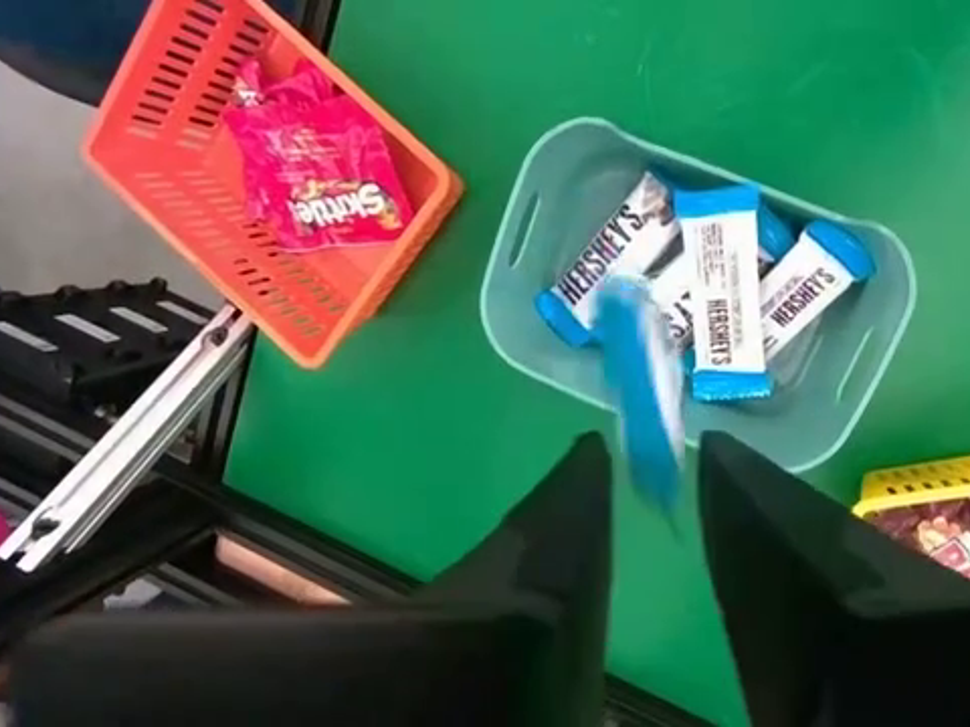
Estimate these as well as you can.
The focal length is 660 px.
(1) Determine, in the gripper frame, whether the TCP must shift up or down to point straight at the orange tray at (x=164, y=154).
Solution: up
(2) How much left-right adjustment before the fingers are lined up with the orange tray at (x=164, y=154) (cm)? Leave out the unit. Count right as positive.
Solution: -21.8
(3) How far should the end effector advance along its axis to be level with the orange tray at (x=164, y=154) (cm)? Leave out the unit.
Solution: 24.2
